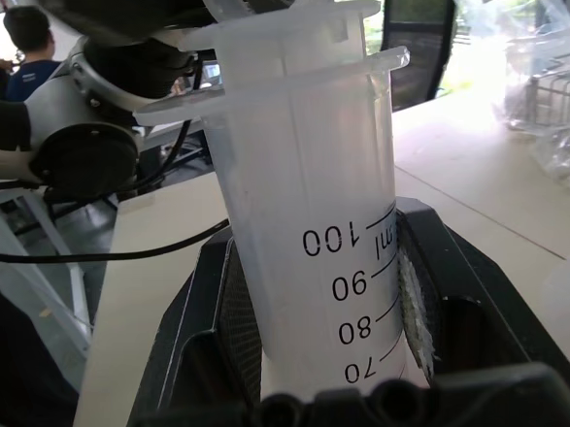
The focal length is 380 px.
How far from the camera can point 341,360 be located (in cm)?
7.9

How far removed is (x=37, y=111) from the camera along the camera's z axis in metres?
0.23

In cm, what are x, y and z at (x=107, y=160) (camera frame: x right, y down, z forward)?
(-11.7, -3.5, 25.0)

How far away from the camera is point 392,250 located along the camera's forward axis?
79 millimetres

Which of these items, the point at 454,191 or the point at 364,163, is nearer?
the point at 364,163

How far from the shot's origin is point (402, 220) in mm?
79

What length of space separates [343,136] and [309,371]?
0.161 ft

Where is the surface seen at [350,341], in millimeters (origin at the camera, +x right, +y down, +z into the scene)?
(13, 26, 78)

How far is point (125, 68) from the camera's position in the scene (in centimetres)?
21.9

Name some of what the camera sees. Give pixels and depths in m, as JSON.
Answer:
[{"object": "syringe", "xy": [312, 197], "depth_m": 0.067}]

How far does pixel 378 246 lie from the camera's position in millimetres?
75

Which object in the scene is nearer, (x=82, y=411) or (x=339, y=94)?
(x=339, y=94)

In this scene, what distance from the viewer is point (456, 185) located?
42.0cm

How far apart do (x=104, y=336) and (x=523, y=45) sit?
584 mm

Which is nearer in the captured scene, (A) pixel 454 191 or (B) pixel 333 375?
(B) pixel 333 375

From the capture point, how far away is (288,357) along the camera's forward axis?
0.08m
